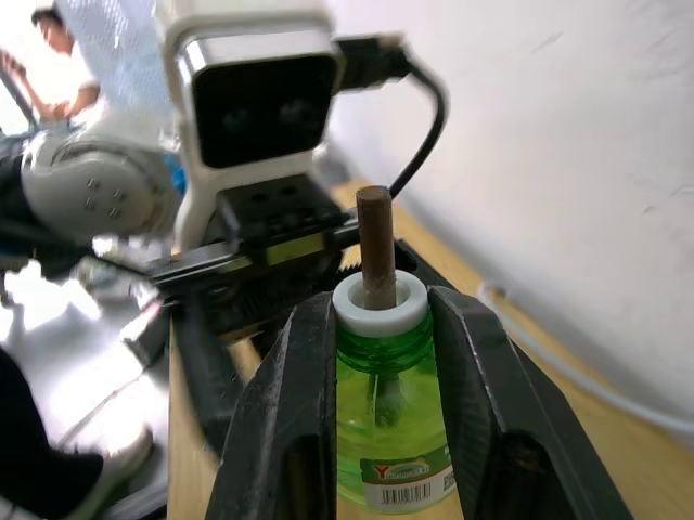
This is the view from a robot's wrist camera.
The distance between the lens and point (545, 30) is 9.7 inches.
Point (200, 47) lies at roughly 4.3 inches from the camera.
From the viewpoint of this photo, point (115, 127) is 8.1 inches away.
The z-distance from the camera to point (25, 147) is 7.9 inches.
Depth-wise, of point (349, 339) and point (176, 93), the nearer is point (349, 339).
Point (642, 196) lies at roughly 9.0 inches from the camera.
